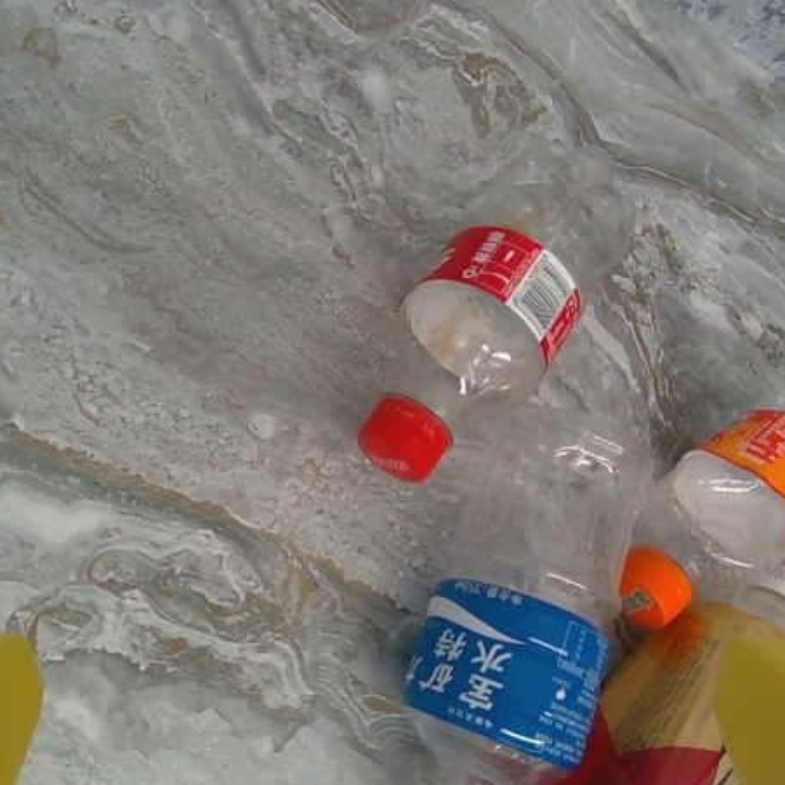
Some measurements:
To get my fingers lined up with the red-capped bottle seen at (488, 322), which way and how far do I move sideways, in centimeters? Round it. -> right by 4 centimeters
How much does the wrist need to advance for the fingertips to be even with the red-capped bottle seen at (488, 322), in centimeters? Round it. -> 16 centimeters
